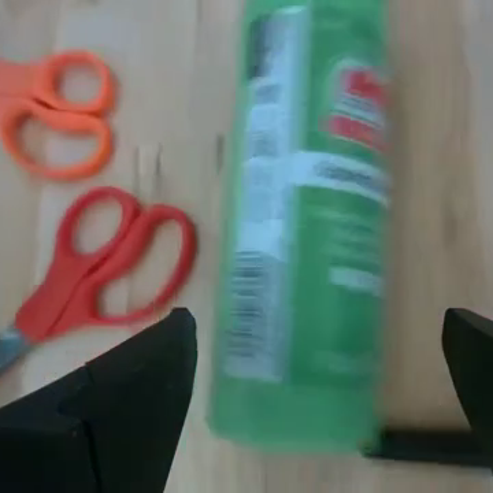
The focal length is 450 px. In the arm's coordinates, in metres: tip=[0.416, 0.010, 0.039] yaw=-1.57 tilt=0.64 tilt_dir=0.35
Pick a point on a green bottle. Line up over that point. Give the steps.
Green bottle: at (299, 321)
Spot straight below the gripper: (329, 328)
Gap right in the picture ~ -0.007 m
Gap up in the picture ~ 0.002 m
Picture right, in the arm's axes = (cos(yaw), sin(yaw)) = (cos(-1.57), sin(-1.57)) = (0.001, -1.000)
Picture up, in the arm's axes = (-sin(yaw), cos(yaw)) = (1.000, 0.001)
Move = gap right * picture right + gap up * picture up = -0.007 * (0.001, -1.000) + 0.002 * (1.000, 0.001) = (0.002, 0.007) m
Target = tip + move = (0.416, 0.010) + (0.002, 0.007) = (0.418, 0.017) m
Distance to move = sqrt(0.002**2 + 0.007**2) = 0.007 m
Lined up before moving (within 0.02 m)? 0.007 < 0.02, so yes
